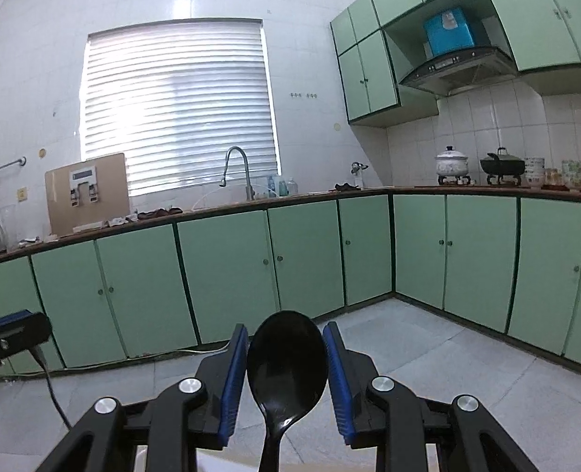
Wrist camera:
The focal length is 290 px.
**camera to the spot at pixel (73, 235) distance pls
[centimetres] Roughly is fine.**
About 117 centimetres

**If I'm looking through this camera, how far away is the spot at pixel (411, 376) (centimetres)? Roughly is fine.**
About 106 centimetres

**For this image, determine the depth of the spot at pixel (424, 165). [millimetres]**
About 2133 millimetres

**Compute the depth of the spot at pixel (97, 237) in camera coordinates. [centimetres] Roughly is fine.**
About 119 centimetres

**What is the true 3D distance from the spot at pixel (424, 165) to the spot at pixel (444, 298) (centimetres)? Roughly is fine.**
About 115 centimetres

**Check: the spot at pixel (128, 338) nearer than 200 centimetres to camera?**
Yep

